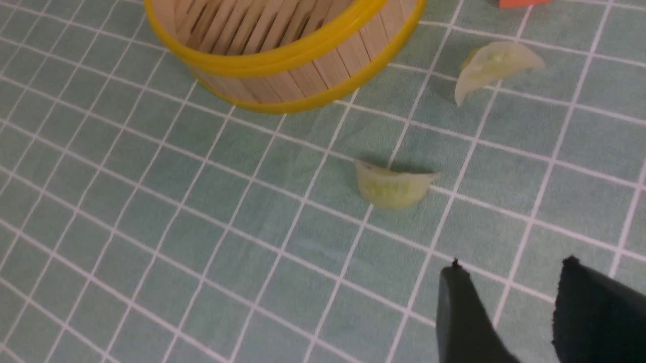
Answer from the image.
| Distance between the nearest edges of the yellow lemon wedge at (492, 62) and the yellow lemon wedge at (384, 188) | 6 cm |
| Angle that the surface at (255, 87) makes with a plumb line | 0° |
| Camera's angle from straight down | 29° |
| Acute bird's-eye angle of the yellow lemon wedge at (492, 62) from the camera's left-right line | 18° |
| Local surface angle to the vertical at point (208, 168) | 90° |
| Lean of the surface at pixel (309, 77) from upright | 1° |
